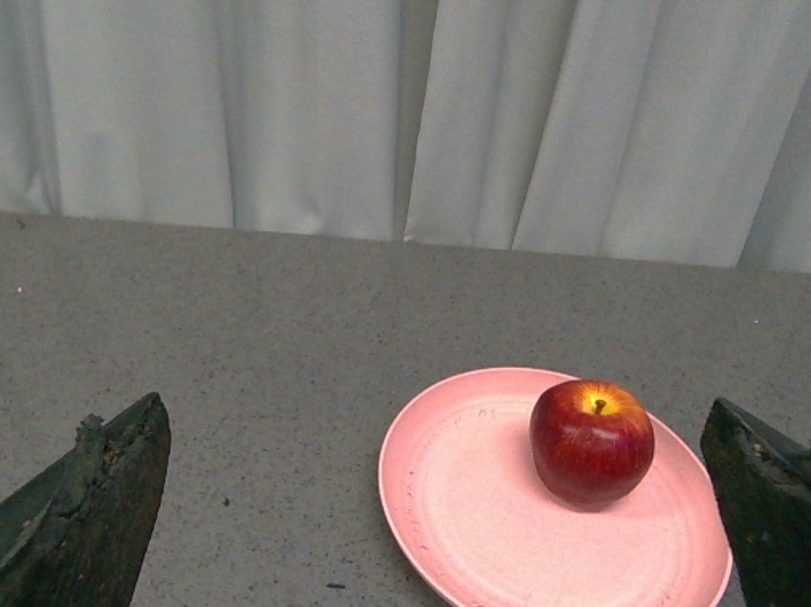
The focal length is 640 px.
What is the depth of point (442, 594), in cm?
34.8
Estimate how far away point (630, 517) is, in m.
0.42
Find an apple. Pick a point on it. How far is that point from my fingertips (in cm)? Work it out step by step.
Where the fingertips would meet: pixel (436, 417), depth ≈ 10.2 cm
Apple: pixel (591, 434), depth ≈ 39.8 cm
Forward = object depth - fingertip depth = 39.8 - 10.2 = 29.6 cm
Right of the fingertips ≈ 12.7 cm
Down from the fingertips ≈ 6.5 cm
Distance = sqrt(forward^2 + right^2 + down^2) = sqrt(29.6^2 + 12.7^2 + 6.5^2) = 32.9 cm
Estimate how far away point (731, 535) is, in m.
0.09
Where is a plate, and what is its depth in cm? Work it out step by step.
Position in the image: (620, 580)
Edge pixels: (387, 433), (720, 596)
Size in pixels = sqrt((720 - 387)^2 + (596 - 433)^2) = 371 px
Actual size ≈ 22.0 cm
Distance from the camera = focal length * actual size / size in pixels = 640 * 22.0 / 371 = 38.0 cm
